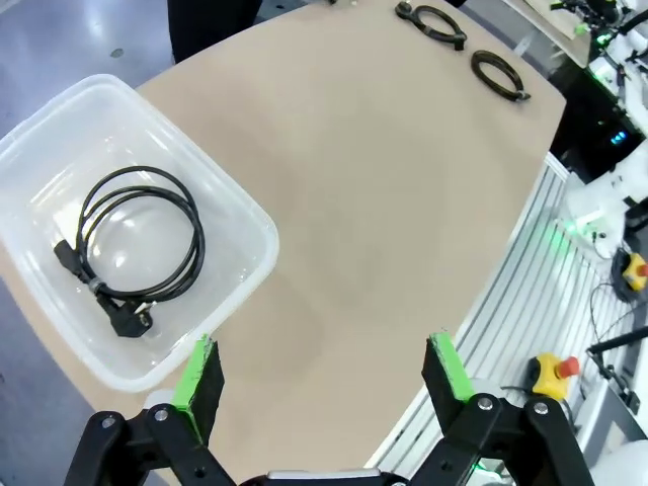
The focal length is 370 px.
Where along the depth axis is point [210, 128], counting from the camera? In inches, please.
It's about 19.3 inches away.
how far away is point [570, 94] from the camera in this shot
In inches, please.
I'd say 55.5 inches.
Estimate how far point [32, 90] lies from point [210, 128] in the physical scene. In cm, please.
Somewhere around 180.4 centimeters.
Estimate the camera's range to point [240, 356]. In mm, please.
Estimated at 389 millimeters.
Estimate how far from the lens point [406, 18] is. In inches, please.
About 28.5 inches from the camera.
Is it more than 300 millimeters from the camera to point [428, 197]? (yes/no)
Yes
